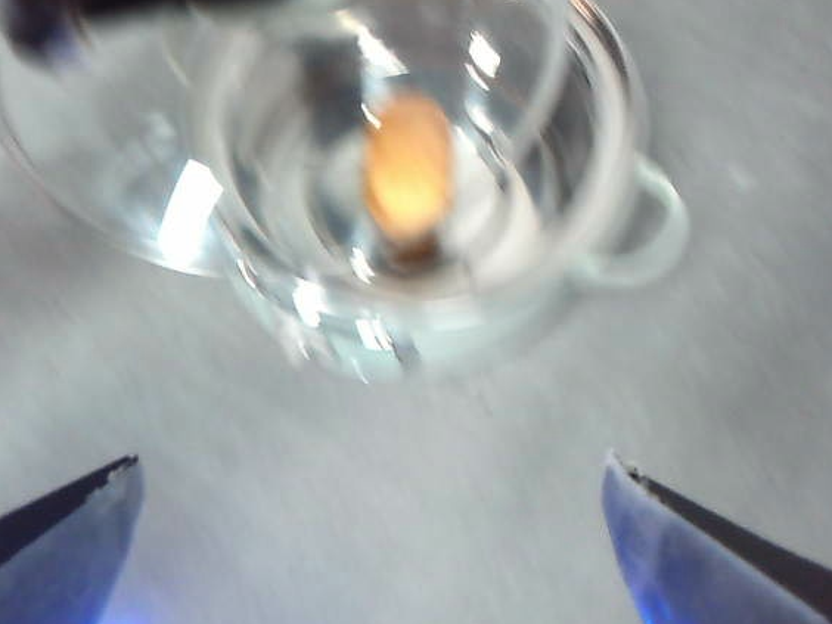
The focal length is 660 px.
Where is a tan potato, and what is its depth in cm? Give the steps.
Location: (407, 167)
Opposite edges: (407, 93), (407, 247)
Apparent span = 247 - 93 = 154 px
True span ≈ 9.2 cm
Depth = focal length × true span / apparent span = 660 × 9.2 / 154 = 39.4 cm
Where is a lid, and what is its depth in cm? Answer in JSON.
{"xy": [81, 142], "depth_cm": 50.1}
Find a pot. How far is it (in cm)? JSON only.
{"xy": [626, 245], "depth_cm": 47.6}
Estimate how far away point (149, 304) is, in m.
0.471
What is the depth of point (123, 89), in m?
0.510
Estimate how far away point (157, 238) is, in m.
0.482
